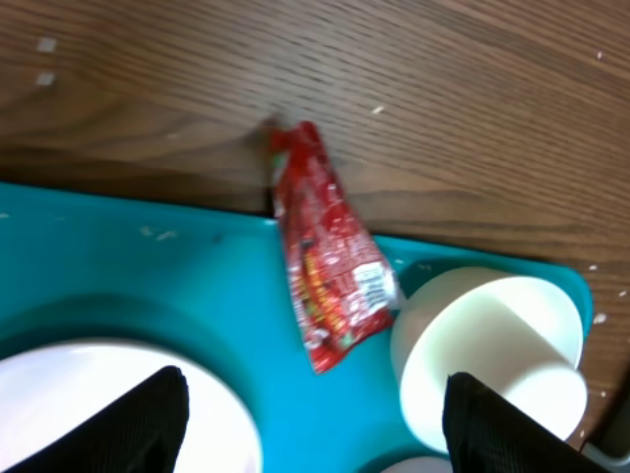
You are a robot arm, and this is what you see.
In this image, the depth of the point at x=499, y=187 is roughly 27.1 cm.
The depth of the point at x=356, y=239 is 21.7 cm.
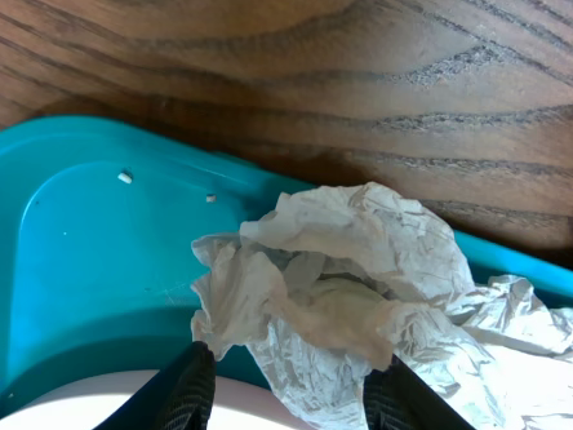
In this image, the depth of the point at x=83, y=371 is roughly 15.1 cm.
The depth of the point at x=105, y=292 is 13.7 cm.
